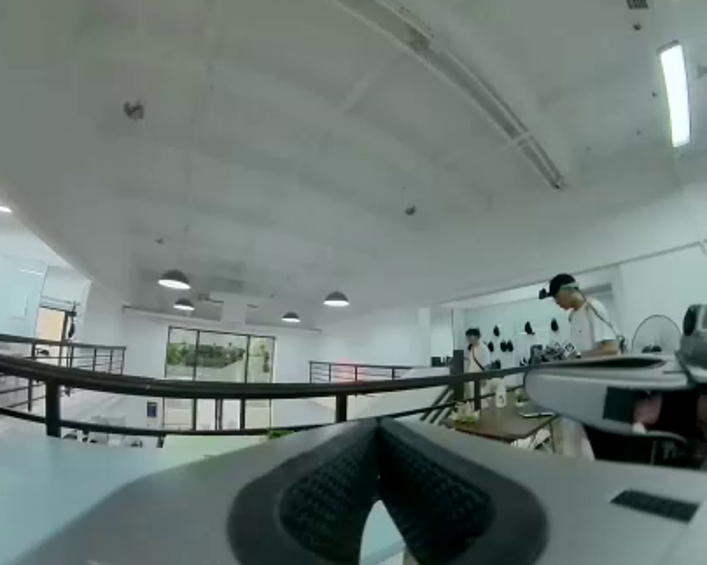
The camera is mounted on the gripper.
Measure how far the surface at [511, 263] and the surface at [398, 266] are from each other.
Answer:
2.37 m.
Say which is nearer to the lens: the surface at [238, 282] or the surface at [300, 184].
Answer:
The surface at [300, 184].
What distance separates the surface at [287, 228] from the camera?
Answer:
5.01 m.
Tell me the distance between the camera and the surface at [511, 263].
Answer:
3.53 m.
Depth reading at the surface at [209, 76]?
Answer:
2.10 m.
